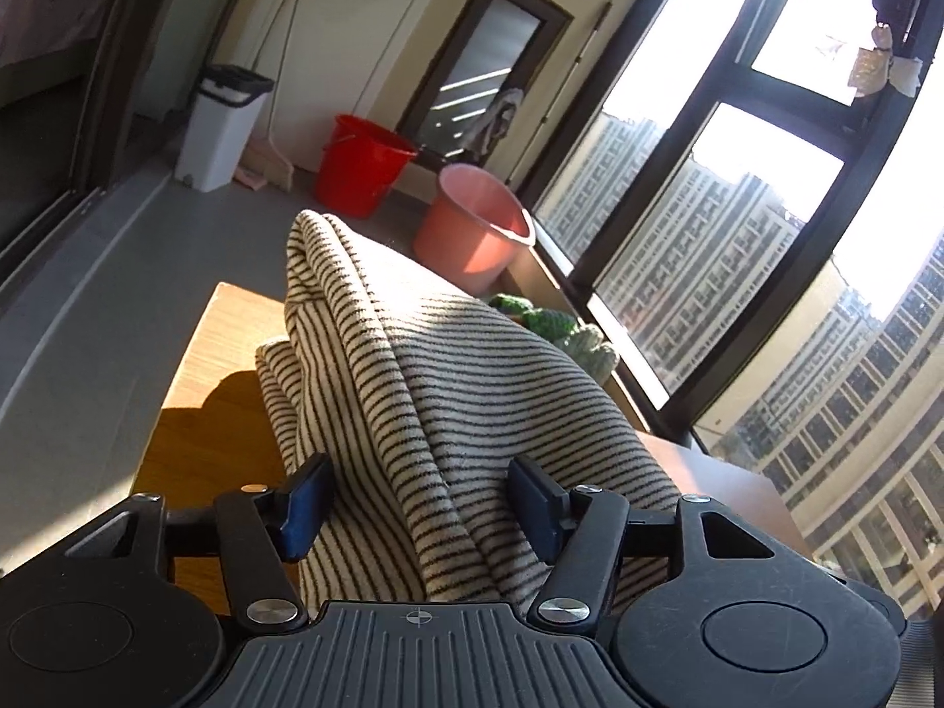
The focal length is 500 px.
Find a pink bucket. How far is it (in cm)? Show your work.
Location: (475, 226)
Endpoints: (432, 204), (515, 256)
Span in the image = sqrt((515 - 432)^2 + (256 - 204)^2) = 98 px
True span: about 35.4 cm
Distance = focal length * true span / span in the image = 500 * 35.4 / 98 = 180.6 cm
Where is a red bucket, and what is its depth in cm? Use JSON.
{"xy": [365, 157], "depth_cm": 170.5}
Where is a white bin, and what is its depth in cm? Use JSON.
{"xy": [233, 94], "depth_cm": 128.4}
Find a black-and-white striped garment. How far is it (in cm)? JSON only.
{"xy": [398, 375], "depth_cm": 13.1}
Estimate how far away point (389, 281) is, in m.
0.15
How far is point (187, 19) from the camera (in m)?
1.39
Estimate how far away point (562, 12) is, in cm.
173.3
